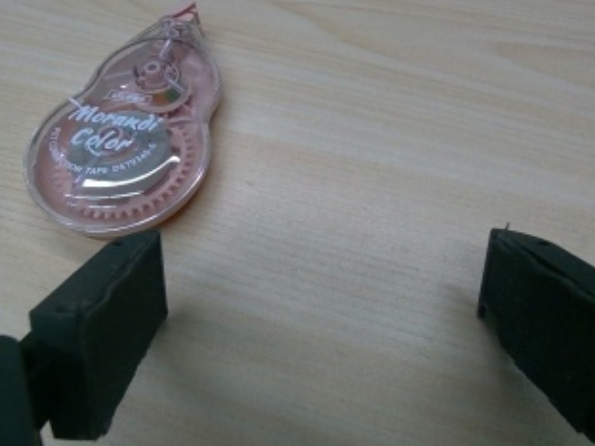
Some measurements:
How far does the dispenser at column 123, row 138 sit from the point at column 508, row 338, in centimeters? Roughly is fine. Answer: 11
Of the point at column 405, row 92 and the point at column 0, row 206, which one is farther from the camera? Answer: point at column 405, row 92
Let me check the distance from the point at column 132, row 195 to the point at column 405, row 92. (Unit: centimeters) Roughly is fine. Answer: 10
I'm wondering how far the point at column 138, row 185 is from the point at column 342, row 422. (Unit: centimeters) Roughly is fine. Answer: 8
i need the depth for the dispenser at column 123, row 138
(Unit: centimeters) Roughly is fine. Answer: 12
